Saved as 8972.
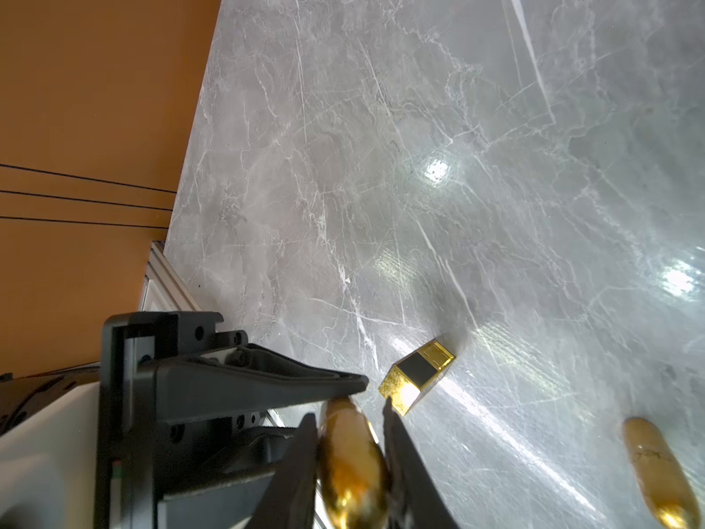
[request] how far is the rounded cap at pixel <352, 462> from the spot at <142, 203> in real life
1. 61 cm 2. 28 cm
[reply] 1
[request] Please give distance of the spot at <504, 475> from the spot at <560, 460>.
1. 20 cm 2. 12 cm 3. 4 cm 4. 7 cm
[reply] 3
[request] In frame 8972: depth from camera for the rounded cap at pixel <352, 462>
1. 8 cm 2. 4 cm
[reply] 1
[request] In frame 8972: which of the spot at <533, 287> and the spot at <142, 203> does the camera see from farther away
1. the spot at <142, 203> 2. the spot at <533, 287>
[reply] 1
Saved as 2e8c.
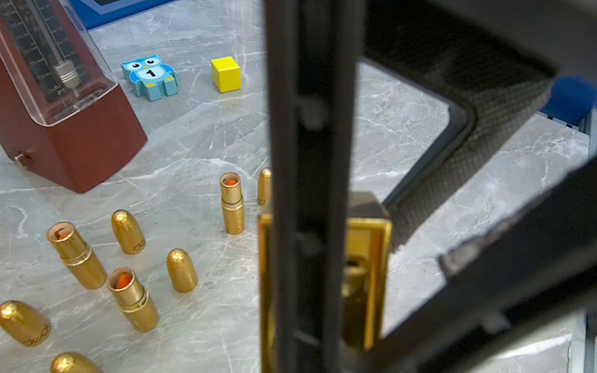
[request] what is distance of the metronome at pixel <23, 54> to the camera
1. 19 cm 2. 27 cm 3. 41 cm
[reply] 2
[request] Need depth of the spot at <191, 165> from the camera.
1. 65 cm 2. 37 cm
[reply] 2
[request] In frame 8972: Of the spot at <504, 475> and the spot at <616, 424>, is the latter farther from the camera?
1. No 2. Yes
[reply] 1
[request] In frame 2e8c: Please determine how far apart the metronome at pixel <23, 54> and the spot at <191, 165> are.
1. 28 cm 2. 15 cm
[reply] 2
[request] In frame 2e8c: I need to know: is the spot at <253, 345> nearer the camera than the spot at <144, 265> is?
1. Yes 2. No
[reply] 1
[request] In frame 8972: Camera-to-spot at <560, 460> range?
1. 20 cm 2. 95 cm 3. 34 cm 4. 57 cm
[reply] 1
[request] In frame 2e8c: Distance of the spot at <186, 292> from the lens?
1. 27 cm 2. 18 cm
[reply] 1
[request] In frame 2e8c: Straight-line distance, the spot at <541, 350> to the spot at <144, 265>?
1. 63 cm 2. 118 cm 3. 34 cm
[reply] 3
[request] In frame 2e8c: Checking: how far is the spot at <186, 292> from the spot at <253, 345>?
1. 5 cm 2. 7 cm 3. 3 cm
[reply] 2
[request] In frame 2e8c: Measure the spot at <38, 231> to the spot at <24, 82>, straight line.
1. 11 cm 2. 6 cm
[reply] 1
